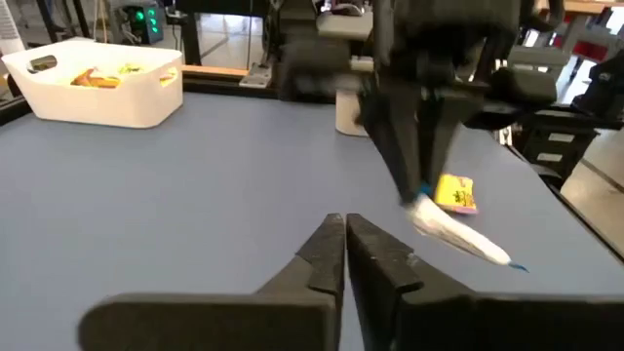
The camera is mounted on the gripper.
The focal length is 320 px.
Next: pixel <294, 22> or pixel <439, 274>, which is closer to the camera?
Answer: Pixel <439, 274>
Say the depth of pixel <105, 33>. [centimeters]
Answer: 372.8 centimetres
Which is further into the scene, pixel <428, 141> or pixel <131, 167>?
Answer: Pixel <131, 167>
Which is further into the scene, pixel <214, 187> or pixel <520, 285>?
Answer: Pixel <214, 187>
